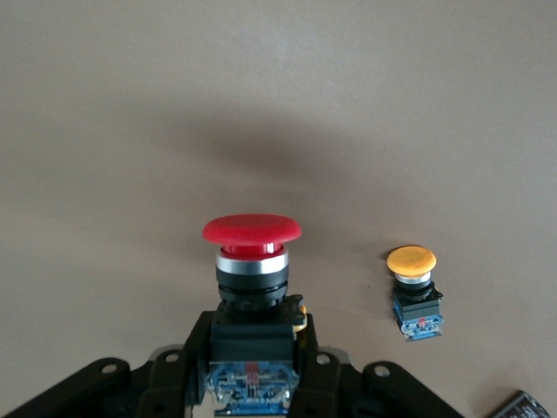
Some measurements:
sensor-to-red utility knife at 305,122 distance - Not found
